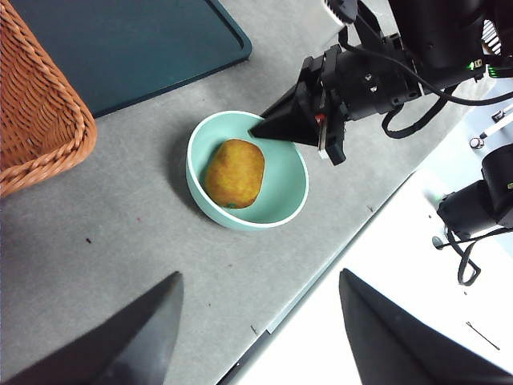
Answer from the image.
How wide is the bowl at (288, 192) from the gripper's point of view? Tell me briefly. Answer: About 12.0 centimeters across.
From where this photo was taken, how far away is the dark teal tray at (128, 40)? Tell me briefly. Answer: About 39.5 centimeters from the camera.
At what distance from the camera does the bowl at (288, 192) appear? Answer in a sentence. Answer: The bowl at (288, 192) sits about 36.5 centimeters away.
Distance, the dark teal tray at (128, 40) to the bowl at (288, 192)? Tell me briefly. Answer: Just about 23.9 centimeters.
